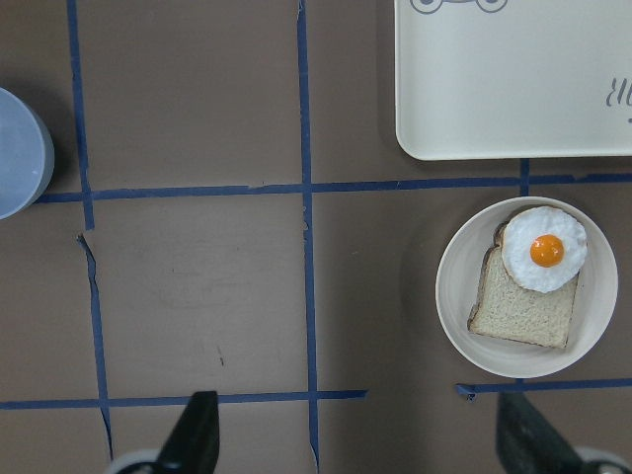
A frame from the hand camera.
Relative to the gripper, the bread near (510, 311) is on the right.
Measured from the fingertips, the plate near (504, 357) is 417 mm away.
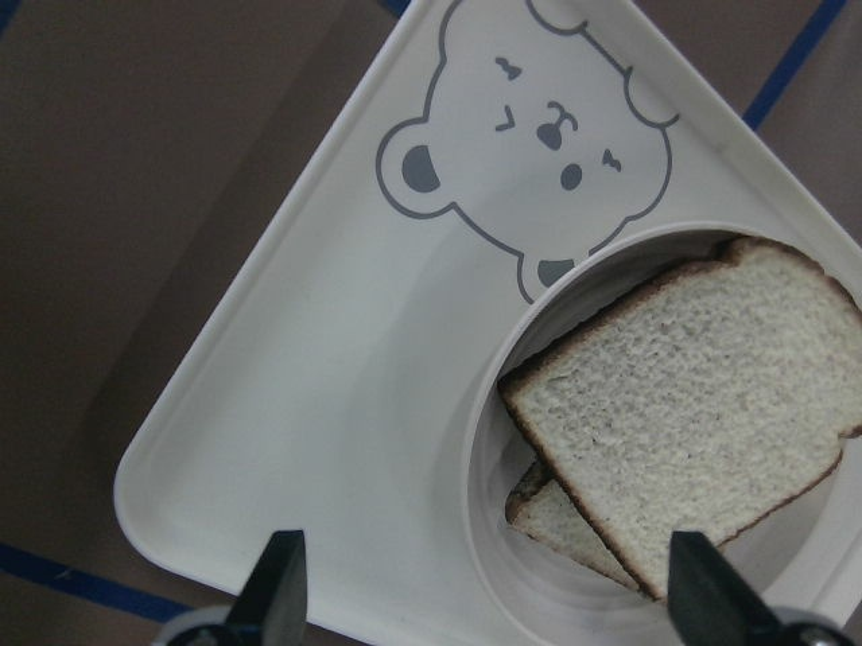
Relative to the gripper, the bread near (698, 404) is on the right.
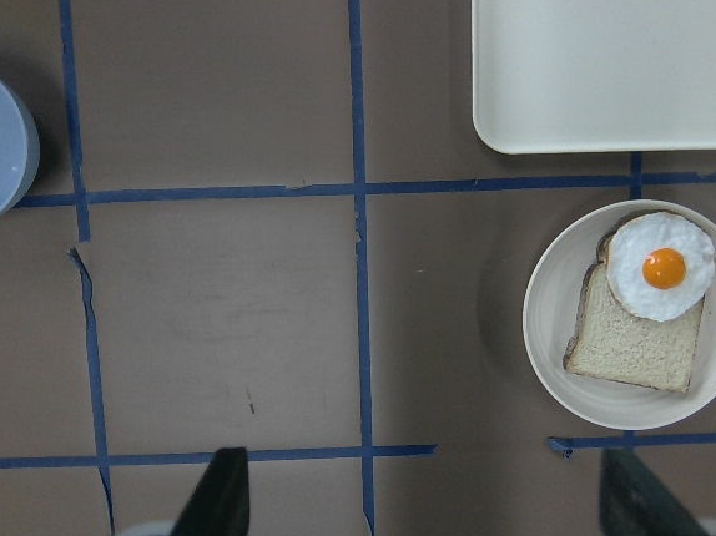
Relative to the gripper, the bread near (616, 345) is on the right.
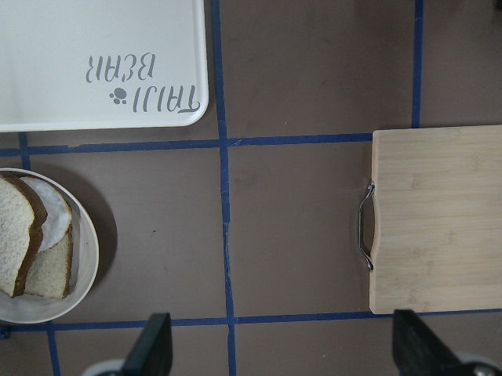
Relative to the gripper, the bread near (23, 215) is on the left.
